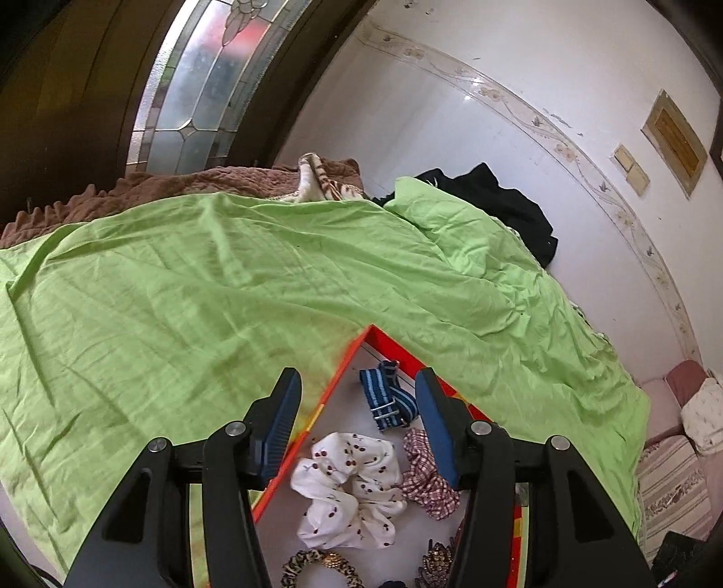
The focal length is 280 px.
Q1. Where along the depth axis is the brown blanket near (181, 186), counting from the camera? Report lengths in millimetres. Digits only.
A1. 322

Q2. How far is the green bedsheet near (181, 294) from me, looking through this camera? Report lengths in millimetres. Digits only.
A2. 195

Q3. Let me know the depth of the red checked scrunchie near (425, 480). Report lengths in millimetres. Digits only.
A3. 174

Q4. What's the z-distance of the shallow red-rimmed tray near (393, 347) from the camera? Report lengths in millimetres. Digits only.
A4. 279

Q5. Distance of the surface at (447, 259) from camera < 300 mm? Reply YES or NO.
A5. NO.

Q6. What is the distance between the camera and the surface at (233, 335)? Report lengths in millimetres. Digits only.
A6. 204

Q7. Tell me if the surface at (562, 225) is nearer to the camera than 300 mm. Reply YES or NO.
A7. NO.

